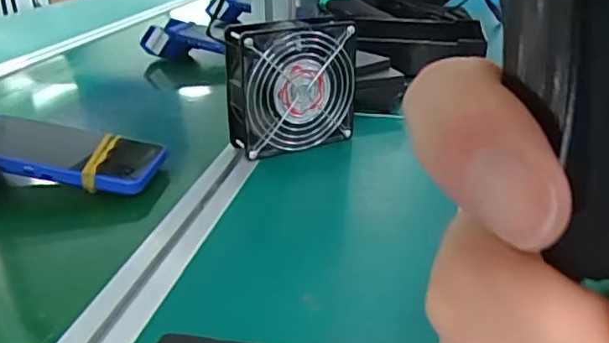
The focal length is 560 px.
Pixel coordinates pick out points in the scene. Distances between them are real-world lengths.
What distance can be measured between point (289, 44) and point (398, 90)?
0.18 meters

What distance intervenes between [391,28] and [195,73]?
30.8 centimetres

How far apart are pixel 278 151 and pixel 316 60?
90 mm

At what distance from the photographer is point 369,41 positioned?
718 mm

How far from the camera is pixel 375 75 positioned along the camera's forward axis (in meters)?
0.63

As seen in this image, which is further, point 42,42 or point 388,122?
point 42,42

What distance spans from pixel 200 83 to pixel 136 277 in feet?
1.67

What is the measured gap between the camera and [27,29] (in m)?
1.72

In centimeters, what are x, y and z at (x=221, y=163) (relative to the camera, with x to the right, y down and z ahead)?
(-7.8, -0.8, 52.4)

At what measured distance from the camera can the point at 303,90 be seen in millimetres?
509

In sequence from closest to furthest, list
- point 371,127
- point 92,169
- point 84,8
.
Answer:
point 92,169, point 371,127, point 84,8

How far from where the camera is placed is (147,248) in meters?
0.41

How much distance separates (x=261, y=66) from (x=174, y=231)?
157 mm

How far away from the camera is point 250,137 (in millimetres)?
508

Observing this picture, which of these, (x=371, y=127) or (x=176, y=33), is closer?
(x=371, y=127)

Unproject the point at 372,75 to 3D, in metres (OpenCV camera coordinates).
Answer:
(0.078, -0.110, 0.630)

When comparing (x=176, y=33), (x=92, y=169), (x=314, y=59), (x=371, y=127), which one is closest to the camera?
(x=92, y=169)

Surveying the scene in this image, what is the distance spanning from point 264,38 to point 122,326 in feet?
0.85

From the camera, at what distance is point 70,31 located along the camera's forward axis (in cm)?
173.2

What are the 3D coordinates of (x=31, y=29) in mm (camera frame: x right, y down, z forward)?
(-839, -436, 1718)

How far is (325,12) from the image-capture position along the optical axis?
94.8 cm

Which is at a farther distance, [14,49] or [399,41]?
[14,49]

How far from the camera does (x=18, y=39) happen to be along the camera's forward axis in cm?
173.2
